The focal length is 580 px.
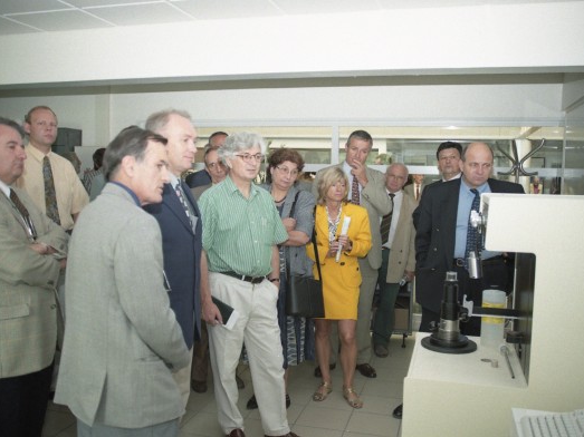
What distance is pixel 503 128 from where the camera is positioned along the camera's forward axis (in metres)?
5.58

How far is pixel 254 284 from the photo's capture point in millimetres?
2950

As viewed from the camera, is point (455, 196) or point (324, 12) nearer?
point (455, 196)

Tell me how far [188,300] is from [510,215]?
1.28 meters

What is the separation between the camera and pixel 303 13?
4407 millimetres

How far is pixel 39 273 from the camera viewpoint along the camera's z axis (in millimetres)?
2280

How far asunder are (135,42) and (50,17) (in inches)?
26.3

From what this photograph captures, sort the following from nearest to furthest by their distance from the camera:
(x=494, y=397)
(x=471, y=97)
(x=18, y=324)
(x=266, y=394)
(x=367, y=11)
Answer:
(x=494, y=397), (x=18, y=324), (x=266, y=394), (x=367, y=11), (x=471, y=97)

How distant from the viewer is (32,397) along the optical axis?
94.1 inches

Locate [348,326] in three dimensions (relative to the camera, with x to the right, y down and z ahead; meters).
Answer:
(0.36, 0.69, 3.70)

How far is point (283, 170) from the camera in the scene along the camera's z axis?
3.59m

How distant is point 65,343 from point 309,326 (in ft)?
7.44

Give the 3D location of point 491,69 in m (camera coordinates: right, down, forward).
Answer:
(1.44, -1.07, 4.19)

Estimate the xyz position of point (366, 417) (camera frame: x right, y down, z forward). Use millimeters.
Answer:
(456, 1216, 3542)

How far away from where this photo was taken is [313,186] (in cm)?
398

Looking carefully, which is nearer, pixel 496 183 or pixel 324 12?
pixel 496 183

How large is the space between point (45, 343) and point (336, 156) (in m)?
4.04

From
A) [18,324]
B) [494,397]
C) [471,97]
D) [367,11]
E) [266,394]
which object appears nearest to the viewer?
[494,397]

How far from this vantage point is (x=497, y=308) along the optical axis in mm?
2234

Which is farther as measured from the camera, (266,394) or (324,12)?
(324,12)

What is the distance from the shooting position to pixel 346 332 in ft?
12.1

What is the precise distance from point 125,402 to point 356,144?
2919 mm

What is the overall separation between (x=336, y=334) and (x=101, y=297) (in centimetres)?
320
